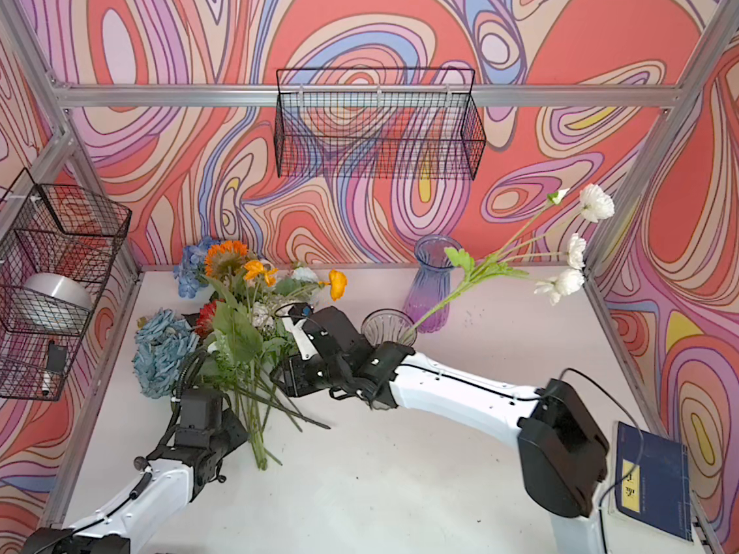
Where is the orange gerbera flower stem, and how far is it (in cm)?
(221, 258), 99.4 cm
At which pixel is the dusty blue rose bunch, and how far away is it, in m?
(164, 345), 0.911 m
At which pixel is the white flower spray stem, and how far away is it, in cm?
(597, 205), 70.2 cm
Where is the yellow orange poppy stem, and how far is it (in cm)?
(337, 281), 105.1 cm
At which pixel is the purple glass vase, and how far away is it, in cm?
(431, 276), 97.4 cm
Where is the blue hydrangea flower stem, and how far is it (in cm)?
(189, 272), 112.6 cm
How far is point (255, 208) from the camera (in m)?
1.154
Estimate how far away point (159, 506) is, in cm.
54.8
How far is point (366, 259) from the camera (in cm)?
127.9
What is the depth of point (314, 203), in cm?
114.7
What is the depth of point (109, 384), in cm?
100.9
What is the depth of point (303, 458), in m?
0.924
